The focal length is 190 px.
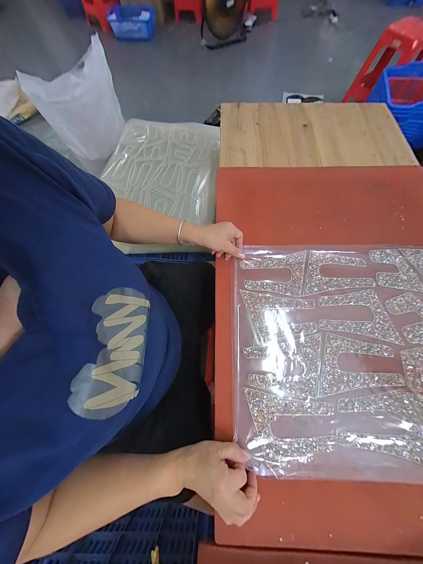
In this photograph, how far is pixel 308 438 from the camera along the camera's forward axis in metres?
0.327

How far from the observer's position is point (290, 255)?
44.8 centimetres

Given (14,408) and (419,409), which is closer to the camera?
(14,408)

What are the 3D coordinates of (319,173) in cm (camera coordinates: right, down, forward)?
(30.8, -31.0, 53.3)

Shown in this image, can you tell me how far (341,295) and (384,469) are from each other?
0.982ft

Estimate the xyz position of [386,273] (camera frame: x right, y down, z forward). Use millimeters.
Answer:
(397, -18, 425)

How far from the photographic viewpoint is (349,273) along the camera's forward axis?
431 mm

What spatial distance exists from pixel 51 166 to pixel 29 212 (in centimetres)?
6.2

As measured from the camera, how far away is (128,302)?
0.262 metres

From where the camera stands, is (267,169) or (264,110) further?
(264,110)

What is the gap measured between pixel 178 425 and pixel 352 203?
0.755 meters

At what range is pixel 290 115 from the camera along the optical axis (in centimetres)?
62.9

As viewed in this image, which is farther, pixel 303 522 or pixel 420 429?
pixel 420 429

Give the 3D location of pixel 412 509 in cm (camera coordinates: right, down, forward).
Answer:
(31.4, 35.5, 29.2)

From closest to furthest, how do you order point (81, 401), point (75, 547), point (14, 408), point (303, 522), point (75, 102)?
1. point (14, 408)
2. point (81, 401)
3. point (303, 522)
4. point (75, 547)
5. point (75, 102)

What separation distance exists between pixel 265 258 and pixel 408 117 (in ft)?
5.361

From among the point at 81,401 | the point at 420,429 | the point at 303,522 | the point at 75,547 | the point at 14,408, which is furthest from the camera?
the point at 75,547

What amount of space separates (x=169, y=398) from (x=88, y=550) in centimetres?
52.8

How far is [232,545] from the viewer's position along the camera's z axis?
284mm

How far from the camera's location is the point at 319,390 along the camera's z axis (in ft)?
1.152

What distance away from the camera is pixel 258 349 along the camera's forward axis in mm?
378

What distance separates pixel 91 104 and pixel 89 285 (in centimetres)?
114.1

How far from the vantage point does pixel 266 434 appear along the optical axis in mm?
329
